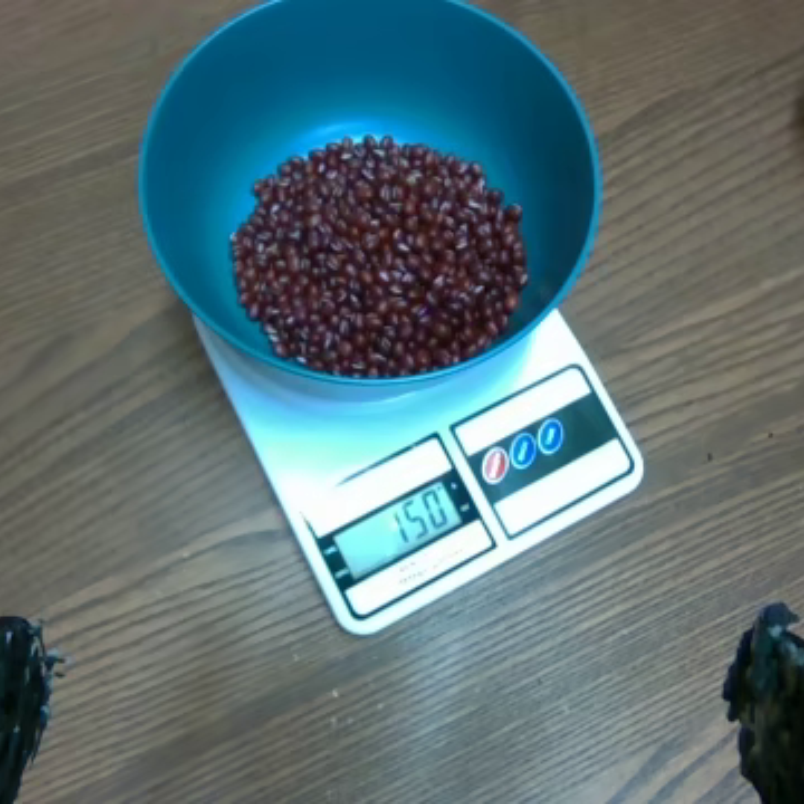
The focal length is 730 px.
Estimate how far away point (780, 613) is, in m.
0.328
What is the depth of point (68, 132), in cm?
38.7
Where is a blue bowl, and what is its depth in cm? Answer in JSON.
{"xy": [320, 70], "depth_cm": 31.5}
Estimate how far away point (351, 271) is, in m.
0.301
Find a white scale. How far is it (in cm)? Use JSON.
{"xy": [429, 479], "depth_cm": 31.8}
